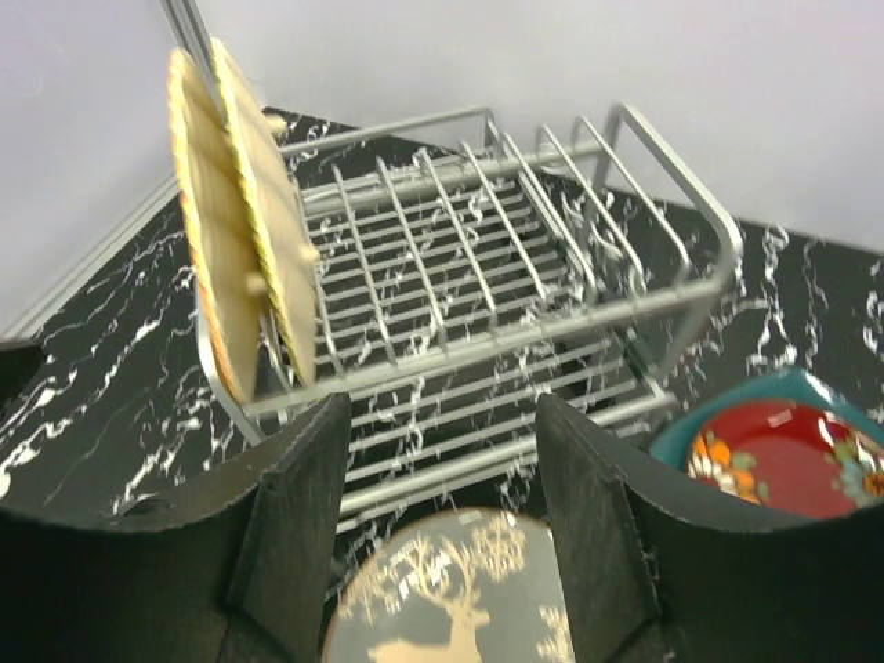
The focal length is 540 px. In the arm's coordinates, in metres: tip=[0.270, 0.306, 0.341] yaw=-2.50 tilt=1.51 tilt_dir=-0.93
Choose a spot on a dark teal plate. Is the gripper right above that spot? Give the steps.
Dark teal plate: at (796, 386)
Going straight down, the gripper lands at: (470, 612)
Error right in the image ≈ 0.280 m
Error up in the image ≈ 0.161 m
Image right, in the arm's axes = (cos(yaw), sin(yaw)) = (cos(-2.50), sin(-2.50)) = (-0.801, -0.598)
Image up, in the arm's axes = (-sin(yaw), cos(yaw)) = (0.598, -0.801)
Move = error right × image right + error up × image up = 0.280 × (-0.801, -0.598) + 0.161 × (0.598, -0.801) = (-0.128, -0.296) m
New position = tip + move = (0.270, 0.306) + (-0.128, -0.296) = (0.142, 0.010) m
Distance to move = √((-0.128)² + (-0.296)²) = 0.322 m
Lined up (within 0.02 m)? 0.322 ≥ 0.02, so no
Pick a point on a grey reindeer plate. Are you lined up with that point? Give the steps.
Grey reindeer plate: at (462, 587)
Going straight down, the gripper lands at: (470, 612)
Error right in the image ≈ -0.005 m
Error up in the image ≈ 0.016 m
Image right, in the arm's axes = (cos(yaw), sin(yaw)) = (cos(-2.50), sin(-2.50)) = (-0.801, -0.598)
Image up, in the arm's axes = (-sin(yaw), cos(yaw)) = (0.598, -0.801)
Move = error right × image right + error up × image up = -0.005 × (-0.801, -0.598) + 0.016 × (0.598, -0.801) = (0.014, -0.010) m
New position = tip + move = (0.270, 0.306) + (0.014, -0.010) = (0.284, 0.296) m
Distance to move = √(0.014² + (-0.010)²) = 0.017 m
Lined up (within 0.02 m)? 0.017 < 0.02, so yes
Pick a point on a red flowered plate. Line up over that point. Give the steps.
Red flowered plate: at (781, 455)
Going straight down, the gripper lands at: (470, 612)
Error right in the image ≈ 0.248 m
Error up in the image ≈ 0.103 m
Image right, in the arm's axes = (cos(yaw), sin(yaw)) = (cos(-2.50), sin(-2.50)) = (-0.801, -0.598)
Image up, in the arm's axes = (-sin(yaw), cos(yaw)) = (0.598, -0.801)
Move = error right × image right + error up × image up = 0.248 × (-0.801, -0.598) + 0.103 × (0.598, -0.801) = (-0.137, -0.231) m
New position = tip + move = (0.270, 0.306) + (-0.137, -0.231) = (0.133, 0.075) m
Distance to move = √((-0.137)² + (-0.231)²) = 0.269 m
Lined up before the move (within 0.02 m)? 0.269 ≥ 0.02, so no
